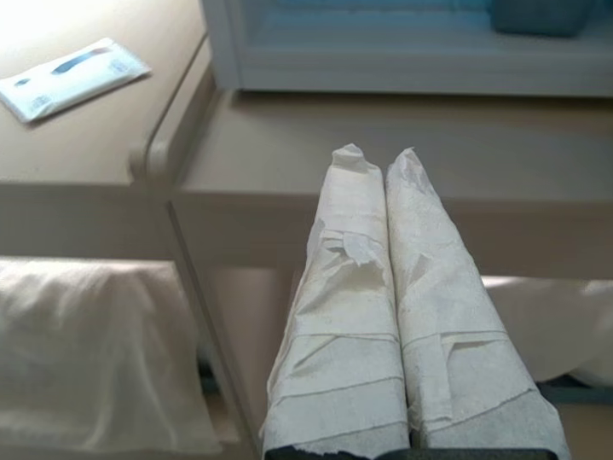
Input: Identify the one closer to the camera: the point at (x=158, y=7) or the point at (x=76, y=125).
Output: the point at (x=76, y=125)
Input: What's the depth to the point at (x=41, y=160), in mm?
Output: 455 mm
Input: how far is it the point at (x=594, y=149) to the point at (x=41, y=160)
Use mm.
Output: 440 mm
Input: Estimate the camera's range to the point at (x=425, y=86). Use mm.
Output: 454 mm
